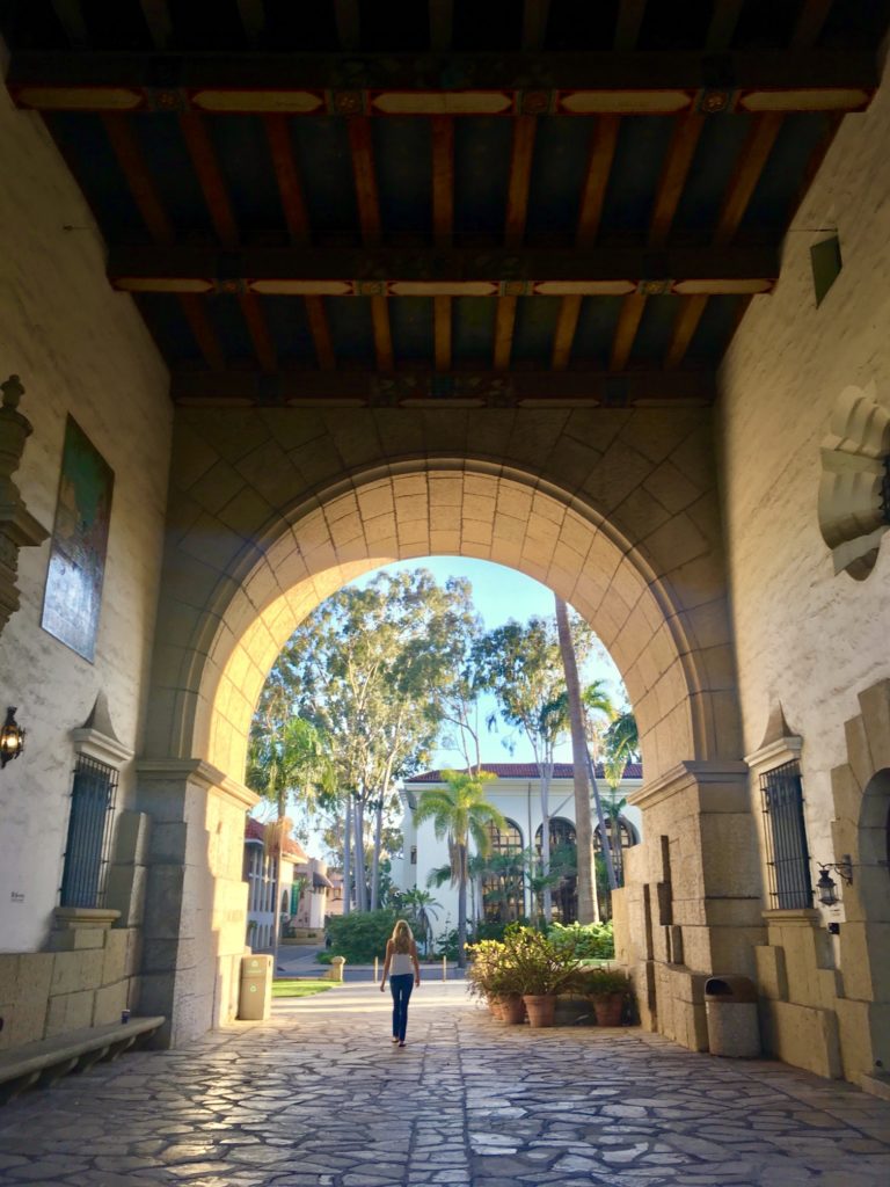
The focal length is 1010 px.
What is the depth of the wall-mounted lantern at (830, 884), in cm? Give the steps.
Endpoints: (849, 855), (825, 906)
Real size ≈ 39.1 cm
Size in pixels = √((849 - 825)² + (906 - 855)²) = 56 px
Depth = focal length · real size / size in pixels = 1010 · 39.1 / 56 = 705.2 cm
